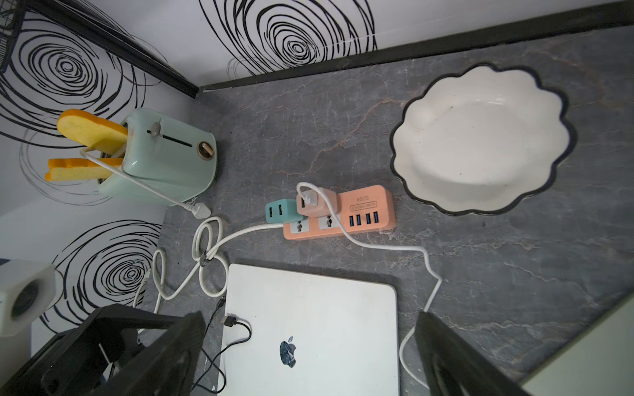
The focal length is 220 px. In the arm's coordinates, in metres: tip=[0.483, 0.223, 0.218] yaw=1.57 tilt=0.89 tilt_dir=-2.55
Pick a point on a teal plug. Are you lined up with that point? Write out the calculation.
Teal plug: pixel (280, 212)
Where the gripper would land, going straight down: (409, 281)
Gap right in the picture ~ -0.135 m
Gap up in the picture ~ 0.077 m
Picture right, in the arm's axes = (cos(yaw), sin(yaw)) = (cos(1.57), sin(1.57)) = (0.001, 1.000)
Picture up, in the arm's axes = (-sin(yaw), cos(yaw)) = (-1.000, 0.001)
Move = gap right * picture right + gap up * picture up = -0.135 * (0.001, 1.000) + 0.077 * (-1.000, 0.001) = (-0.077, -0.135) m
Target = tip + move = (0.483, 0.223) + (-0.077, -0.135) = (0.406, 0.088) m
Length of the move = sqrt((-0.077)**2 + (-0.135)**2) = 0.155 m
Lined up (within 0.02 m)? 0.155 >= 0.02, so no
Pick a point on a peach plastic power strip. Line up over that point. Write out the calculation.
Peach plastic power strip: pixel (366, 205)
Where the gripper would land, going straight down: (409, 281)
Gap right in the picture ~ -0.036 m
Gap up in the picture ~ 0.083 m
Picture right, in the arm's axes = (cos(yaw), sin(yaw)) = (cos(1.57), sin(1.57)) = (0.001, 1.000)
Picture up, in the arm's axes = (-sin(yaw), cos(yaw)) = (-1.000, 0.001)
Move = gap right * picture right + gap up * picture up = -0.036 * (0.001, 1.000) + 0.083 * (-1.000, 0.001) = (-0.083, -0.036) m
Target = tip + move = (0.483, 0.223) + (-0.083, -0.036) = (0.400, 0.187) m
Length of the move = sqrt((-0.083)**2 + (-0.036)**2) = 0.090 m
Lined up to begin with (within 0.02 m)? 0.090 >= 0.02, so no
